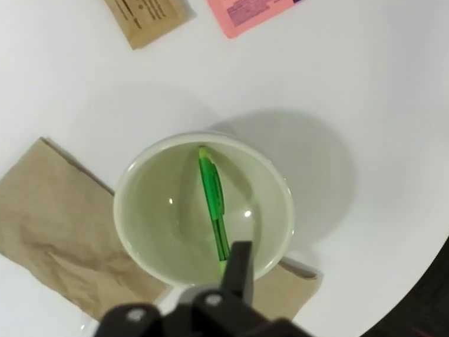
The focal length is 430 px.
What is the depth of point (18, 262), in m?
0.37
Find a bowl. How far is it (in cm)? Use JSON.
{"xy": [161, 216], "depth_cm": 35.9}
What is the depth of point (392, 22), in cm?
32.4
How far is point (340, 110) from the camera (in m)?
0.35
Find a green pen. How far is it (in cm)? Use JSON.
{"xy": [208, 170], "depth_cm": 34.3}
